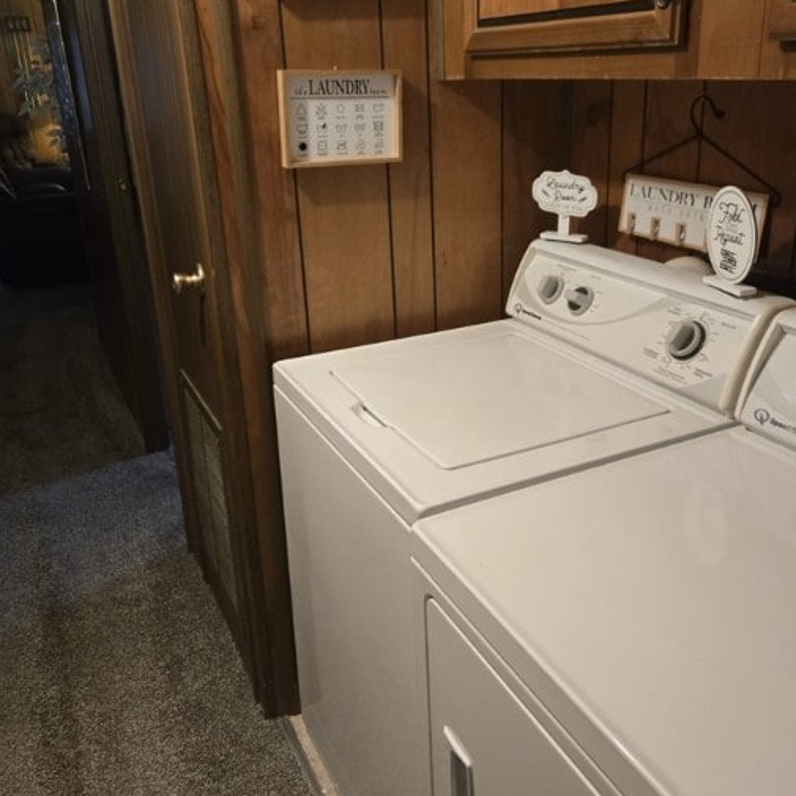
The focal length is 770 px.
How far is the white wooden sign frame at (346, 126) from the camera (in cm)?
147.0
